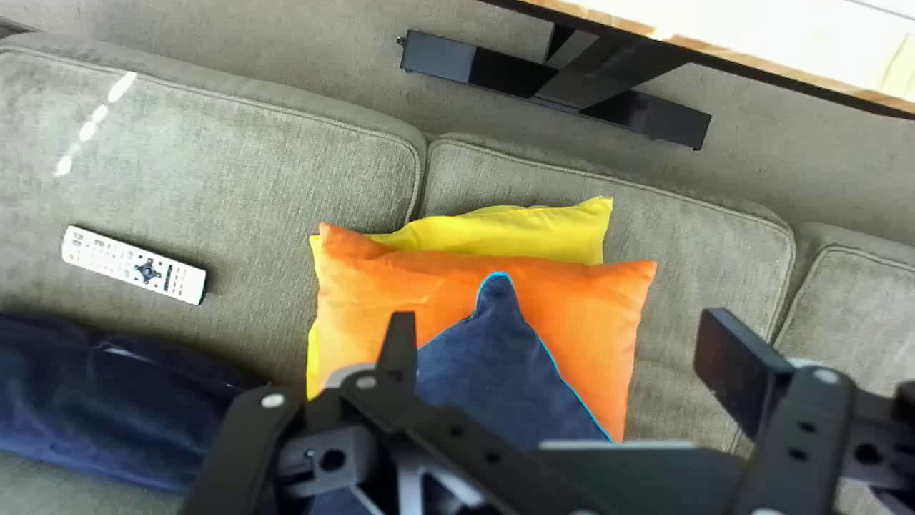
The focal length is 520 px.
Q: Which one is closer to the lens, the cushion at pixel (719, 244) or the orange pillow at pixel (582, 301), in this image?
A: The orange pillow is closer.
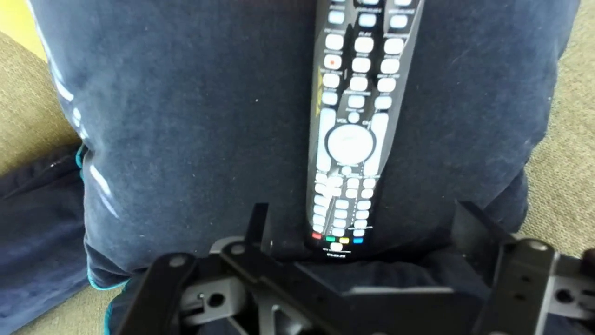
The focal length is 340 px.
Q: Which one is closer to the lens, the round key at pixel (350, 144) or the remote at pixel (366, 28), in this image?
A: The remote is closer.
